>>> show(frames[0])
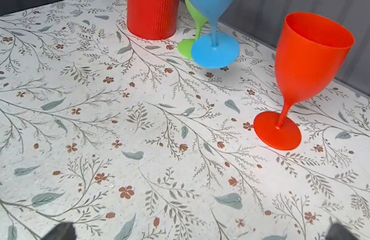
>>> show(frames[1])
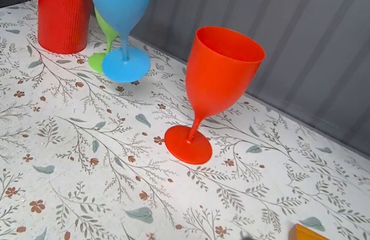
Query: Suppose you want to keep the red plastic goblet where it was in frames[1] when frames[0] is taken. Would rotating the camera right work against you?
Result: No
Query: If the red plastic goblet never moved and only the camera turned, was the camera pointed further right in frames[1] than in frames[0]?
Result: Yes
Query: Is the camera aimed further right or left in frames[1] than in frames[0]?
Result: Right
